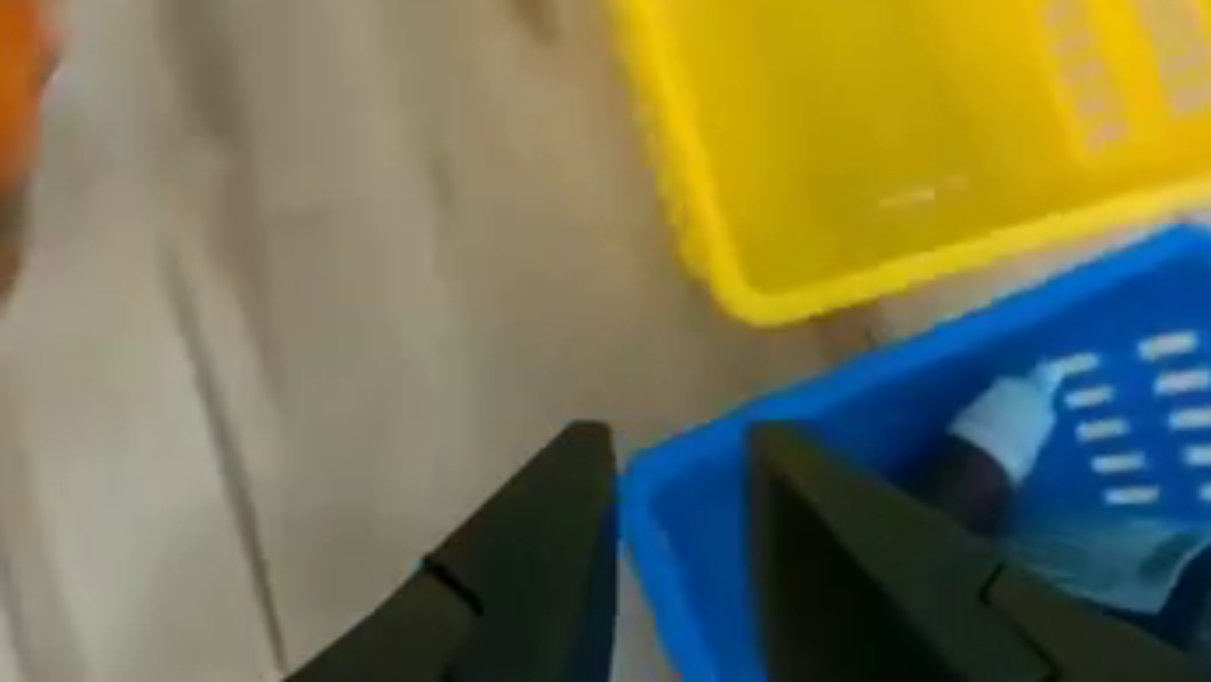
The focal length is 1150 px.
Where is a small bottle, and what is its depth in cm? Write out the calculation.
Pixel: (967, 473)
Opposite edges: (959, 417), (1029, 463)
Apparent size = sqrt((1029 - 959)^2 + (463 - 417)^2) = 84 px
True size: about 1.5 cm
Depth = focal length * true size / apparent size = 1150 * 1.5 / 84 = 20.5 cm
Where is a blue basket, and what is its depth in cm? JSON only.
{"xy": [1184, 445], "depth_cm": 20.6}
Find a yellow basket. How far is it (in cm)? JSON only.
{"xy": [960, 47], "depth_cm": 24.7}
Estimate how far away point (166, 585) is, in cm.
20.9
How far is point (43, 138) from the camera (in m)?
0.22
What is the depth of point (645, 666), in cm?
21.9
